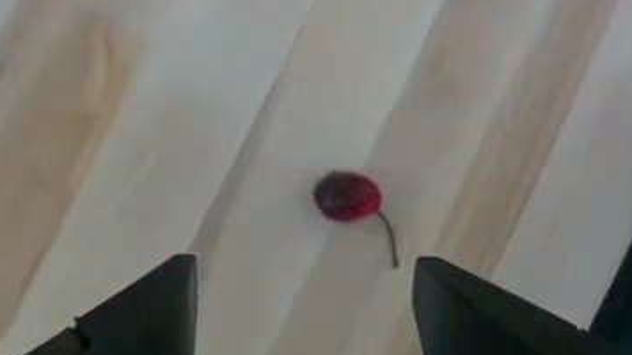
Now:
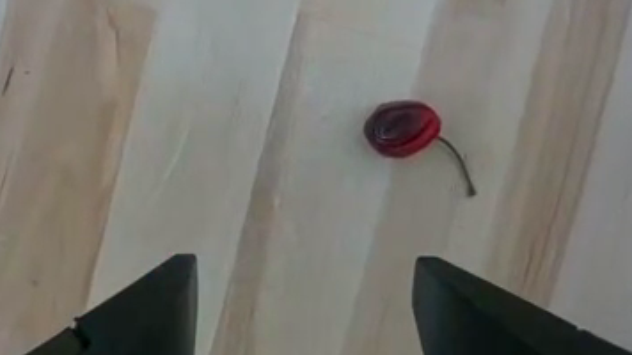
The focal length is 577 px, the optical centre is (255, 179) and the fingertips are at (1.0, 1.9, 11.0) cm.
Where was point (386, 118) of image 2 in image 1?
[334, 185]
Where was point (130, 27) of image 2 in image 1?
[122, 51]
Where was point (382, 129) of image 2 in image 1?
[330, 194]
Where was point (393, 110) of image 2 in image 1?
[342, 180]
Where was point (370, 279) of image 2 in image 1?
[290, 326]
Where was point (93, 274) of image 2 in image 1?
[36, 271]
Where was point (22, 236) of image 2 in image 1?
out of view
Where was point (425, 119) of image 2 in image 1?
[368, 193]
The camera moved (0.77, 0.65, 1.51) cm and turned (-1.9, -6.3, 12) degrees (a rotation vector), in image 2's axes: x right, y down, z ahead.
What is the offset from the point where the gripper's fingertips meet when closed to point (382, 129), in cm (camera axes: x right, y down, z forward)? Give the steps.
In image 1: (330, 194)
Lens distortion: small
With the camera's turn undone = (330, 194) rotated by (1.9, 6.3, -12) degrees = (395, 152)
Parallax in y = 152 - 129 = 23 px
Pixels from centre = 152 - 179 = -27 px
Depth = (focal length · move down - pixels from centre · move ahead) / parallax = (577 · 0.65 - (-27) · 1.51) / 23 = (375.05 - (-40.77)) / 23 = 415.82 / 23 = 18.1 cm
Right of the camera = (x - centre x) · depth / focal length = (382 - 255) · 18.1 / 577 = 4.0 cm
Down from the camera = (y - centre y) · depth / focal length = (129 - 179) · 18.1 / 577 = -1.6 cm
Offset = (right, down, depth) - fingertips = (4.0, -1.6, 18.1) - (1.0, 1.9, 11.0) = (3.0, -3.5, 7.1) cm
Between the fingers? no
